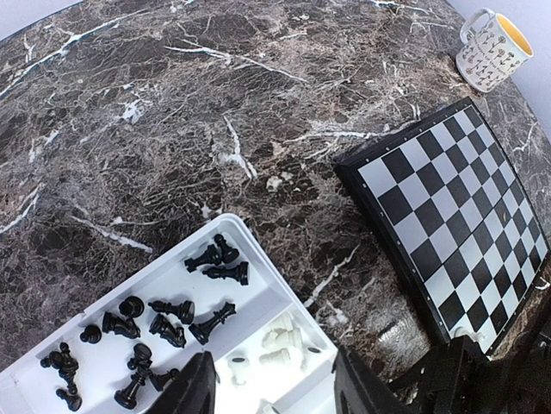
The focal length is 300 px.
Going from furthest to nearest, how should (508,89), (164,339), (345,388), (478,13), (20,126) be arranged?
1. (508,89)
2. (478,13)
3. (20,126)
4. (164,339)
5. (345,388)

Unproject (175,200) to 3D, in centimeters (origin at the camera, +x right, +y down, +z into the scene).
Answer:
(-8.1, -0.7, 25.0)

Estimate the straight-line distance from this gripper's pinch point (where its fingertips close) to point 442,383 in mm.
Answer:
143

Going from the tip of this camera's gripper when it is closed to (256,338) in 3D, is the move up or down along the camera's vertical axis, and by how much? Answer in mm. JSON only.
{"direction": "down", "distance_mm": 51}

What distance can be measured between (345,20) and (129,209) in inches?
15.11

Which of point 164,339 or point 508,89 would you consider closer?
point 164,339

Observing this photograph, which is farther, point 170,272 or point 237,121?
point 237,121

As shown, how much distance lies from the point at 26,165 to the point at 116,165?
0.353 feet

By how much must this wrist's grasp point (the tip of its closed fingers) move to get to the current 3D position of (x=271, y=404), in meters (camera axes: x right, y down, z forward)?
(0.000, 0.110, 0.118)

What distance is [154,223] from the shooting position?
241 millimetres

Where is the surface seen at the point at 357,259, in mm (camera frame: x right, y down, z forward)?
(84, 47, 265)

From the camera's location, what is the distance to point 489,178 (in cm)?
31.2

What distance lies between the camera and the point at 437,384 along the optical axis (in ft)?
0.505

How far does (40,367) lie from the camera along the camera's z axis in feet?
0.584

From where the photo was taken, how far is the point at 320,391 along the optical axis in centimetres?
22.1

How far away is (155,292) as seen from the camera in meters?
0.221

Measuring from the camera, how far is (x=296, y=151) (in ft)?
0.933

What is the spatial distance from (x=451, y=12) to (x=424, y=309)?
62.6cm

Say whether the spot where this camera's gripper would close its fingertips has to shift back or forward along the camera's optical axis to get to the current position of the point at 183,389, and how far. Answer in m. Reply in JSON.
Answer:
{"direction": "back", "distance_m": 0.019}

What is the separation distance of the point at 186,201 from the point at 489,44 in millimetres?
475

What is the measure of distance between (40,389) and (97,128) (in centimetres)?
25.4

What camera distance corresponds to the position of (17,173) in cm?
22.4

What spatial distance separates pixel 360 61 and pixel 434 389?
14.41 inches

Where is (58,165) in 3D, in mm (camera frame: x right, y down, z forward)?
(-204, -42, 236)

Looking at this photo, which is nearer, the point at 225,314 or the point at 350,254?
the point at 225,314

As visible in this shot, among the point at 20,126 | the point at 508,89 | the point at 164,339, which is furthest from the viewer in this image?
the point at 508,89

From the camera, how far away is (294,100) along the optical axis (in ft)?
0.990
